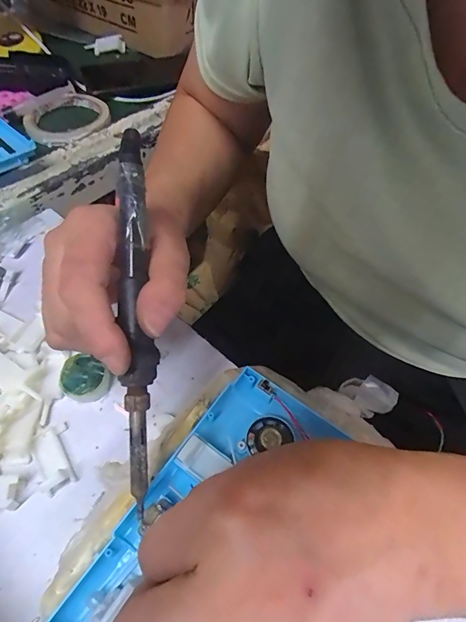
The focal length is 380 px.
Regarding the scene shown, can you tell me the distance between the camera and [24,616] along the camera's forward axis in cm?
20.6

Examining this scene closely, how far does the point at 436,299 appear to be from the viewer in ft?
0.722

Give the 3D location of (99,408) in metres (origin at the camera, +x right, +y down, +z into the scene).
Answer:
(-0.096, 0.070, 0.271)

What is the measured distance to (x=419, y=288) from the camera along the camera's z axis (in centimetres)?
22.3

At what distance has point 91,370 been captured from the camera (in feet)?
0.879

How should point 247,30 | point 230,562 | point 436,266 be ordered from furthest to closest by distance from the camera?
point 247,30 → point 436,266 → point 230,562

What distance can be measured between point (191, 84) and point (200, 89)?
1.2 cm

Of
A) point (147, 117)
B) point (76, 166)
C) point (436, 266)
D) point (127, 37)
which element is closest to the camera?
point (436, 266)

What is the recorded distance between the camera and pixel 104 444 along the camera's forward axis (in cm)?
25.8

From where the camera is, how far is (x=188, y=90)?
363 mm

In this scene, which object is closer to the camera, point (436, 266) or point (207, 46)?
point (436, 266)

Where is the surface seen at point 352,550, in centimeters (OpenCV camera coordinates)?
(4.1, 8.2, 12.9)

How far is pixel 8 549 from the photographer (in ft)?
0.730

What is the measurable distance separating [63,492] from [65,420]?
0.047m

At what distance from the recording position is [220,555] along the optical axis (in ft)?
0.396

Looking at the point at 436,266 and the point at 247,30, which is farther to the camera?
the point at 247,30

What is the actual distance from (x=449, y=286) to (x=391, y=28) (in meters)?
0.132

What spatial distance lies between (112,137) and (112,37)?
0.805ft

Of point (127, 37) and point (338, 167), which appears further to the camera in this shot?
point (127, 37)

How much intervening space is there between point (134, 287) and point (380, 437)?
0.178 meters

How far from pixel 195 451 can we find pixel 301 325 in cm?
20.5

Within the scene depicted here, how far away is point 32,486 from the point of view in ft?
0.790

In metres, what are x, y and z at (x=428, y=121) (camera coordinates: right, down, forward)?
(0.096, -0.092, 0.184)
